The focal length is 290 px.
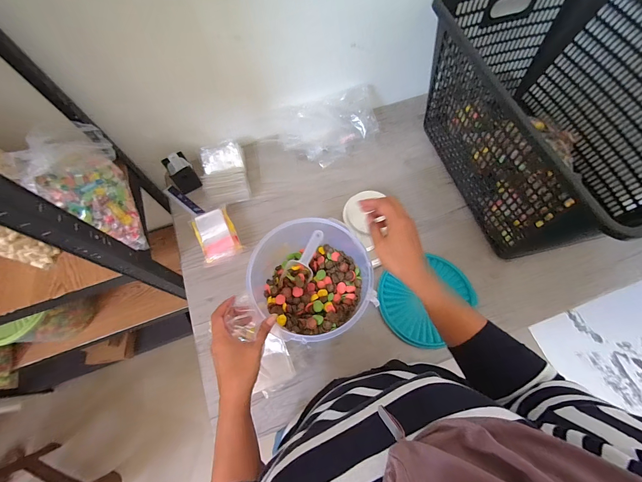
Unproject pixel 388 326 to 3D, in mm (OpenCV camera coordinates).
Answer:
(146, 186, 625)

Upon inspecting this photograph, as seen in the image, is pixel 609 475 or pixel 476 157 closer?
pixel 609 475

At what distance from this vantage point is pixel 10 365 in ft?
2.776

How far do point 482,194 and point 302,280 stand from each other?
431 millimetres

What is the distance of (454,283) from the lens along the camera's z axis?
25.84 inches

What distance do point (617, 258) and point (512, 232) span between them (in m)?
0.325

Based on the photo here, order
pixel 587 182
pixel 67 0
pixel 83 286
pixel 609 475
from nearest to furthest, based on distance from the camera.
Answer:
pixel 609 475 → pixel 67 0 → pixel 83 286 → pixel 587 182

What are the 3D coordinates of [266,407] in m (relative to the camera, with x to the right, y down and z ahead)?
(-0.109, 0.332, 0.575)

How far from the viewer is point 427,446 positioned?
21.0 centimetres

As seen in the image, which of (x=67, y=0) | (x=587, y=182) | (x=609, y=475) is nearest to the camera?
(x=609, y=475)

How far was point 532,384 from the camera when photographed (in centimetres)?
35.1

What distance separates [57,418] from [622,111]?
85.69 inches

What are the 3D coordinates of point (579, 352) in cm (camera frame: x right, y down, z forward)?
(91.5, 39.5, 102.4)

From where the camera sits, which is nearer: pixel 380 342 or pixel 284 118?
pixel 380 342

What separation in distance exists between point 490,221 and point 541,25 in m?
0.474

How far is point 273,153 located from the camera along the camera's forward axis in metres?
0.794

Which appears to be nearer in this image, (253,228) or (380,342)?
(380,342)

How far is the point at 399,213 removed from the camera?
0.408 m

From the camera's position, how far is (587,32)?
2.130 ft

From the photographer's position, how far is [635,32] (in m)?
0.580

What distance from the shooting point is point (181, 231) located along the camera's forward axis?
0.719 m

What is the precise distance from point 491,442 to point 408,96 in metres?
0.853

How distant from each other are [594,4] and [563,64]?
0.117 metres
